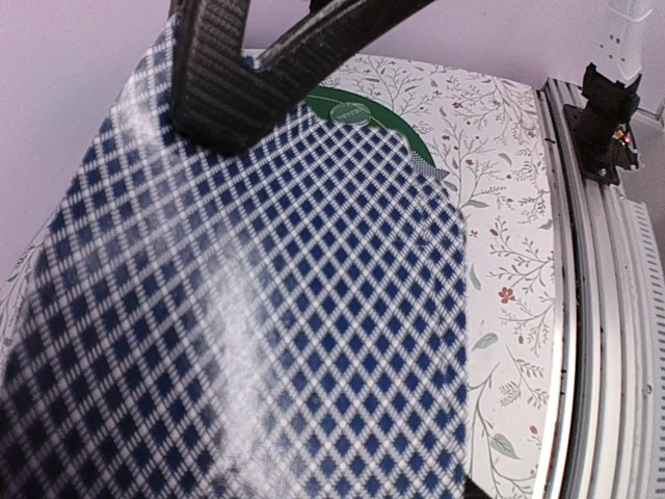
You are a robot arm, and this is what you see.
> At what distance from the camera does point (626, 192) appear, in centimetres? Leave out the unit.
39.2
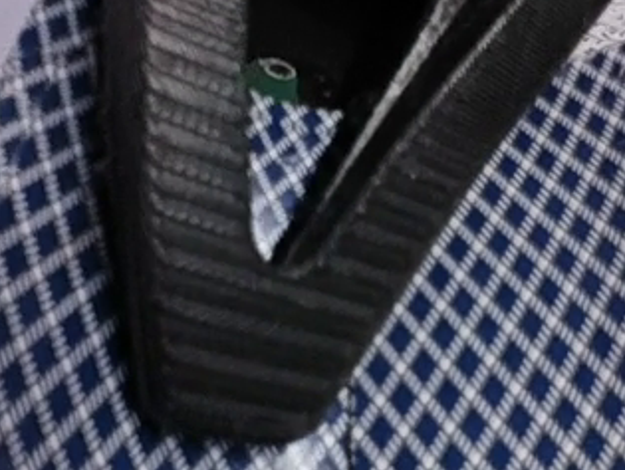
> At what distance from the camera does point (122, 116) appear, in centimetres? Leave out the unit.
5.9
